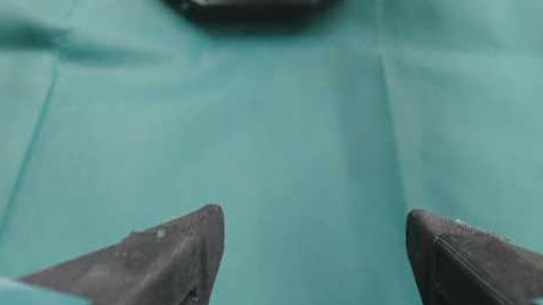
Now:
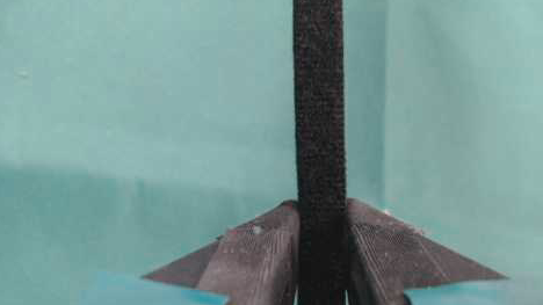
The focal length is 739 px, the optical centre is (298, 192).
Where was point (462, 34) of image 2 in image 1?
[456, 174]
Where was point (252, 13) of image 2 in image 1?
[277, 191]
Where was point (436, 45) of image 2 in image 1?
[436, 186]
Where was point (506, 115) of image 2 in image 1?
[510, 228]
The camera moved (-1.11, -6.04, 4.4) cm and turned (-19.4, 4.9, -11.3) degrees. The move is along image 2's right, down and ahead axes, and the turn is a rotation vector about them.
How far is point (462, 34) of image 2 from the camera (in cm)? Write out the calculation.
Same point in image 1: (456, 174)
Lens distortion: small
Without the rotation = (456, 174) rotated by (19.4, -4.9, 11.3) degrees = (424, -57)
Disparity in y = -57 - 34 = -91 px
Pixels from centre = -57 - 192 = -249 px
Depth = (focal length * move down - pixels from centre * move ahead) / disparity = (739 * (-6.04) - (-249) * 4.4) / (-91) = (-4463.56 - (-1095.6)) / (-91) = -3367.96 / (-91) = 37.0 cm
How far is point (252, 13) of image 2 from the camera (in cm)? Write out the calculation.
Same point in image 1: (277, 191)
Lens distortion: small
Without the rotation = (277, 191) rotated by (19.4, -4.9, 11.3) degrees = (237, -80)
Disparity in y = -80 - 13 = -93 px
Pixels from centre = -80 - 192 = -272 px
Depth = (focal length * move down - pixels from centre * move ahead) / disparity = (739 * (-6.04) - (-272) * 4.4) / (-93) = (-4463.56 - (-1196.8)) / (-93) = -3266.76 / (-93) = 35.1 cm
